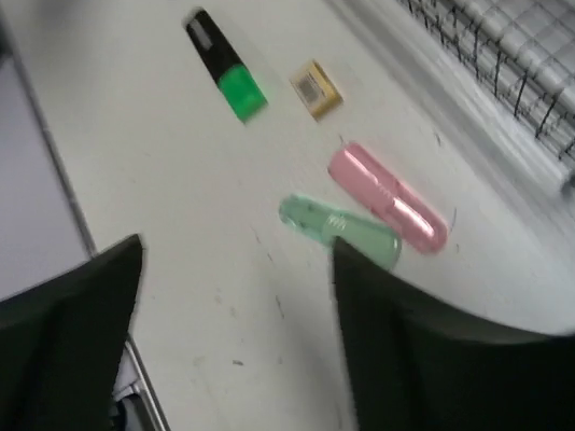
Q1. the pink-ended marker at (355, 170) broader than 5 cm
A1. no

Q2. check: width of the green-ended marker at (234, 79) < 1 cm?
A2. no

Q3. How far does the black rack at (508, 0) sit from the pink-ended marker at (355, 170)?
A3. I get 13.0 cm.

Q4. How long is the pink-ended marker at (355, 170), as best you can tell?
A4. Roughly 8.6 cm.

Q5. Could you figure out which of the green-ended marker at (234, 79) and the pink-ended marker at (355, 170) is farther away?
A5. The more distant is the green-ended marker.

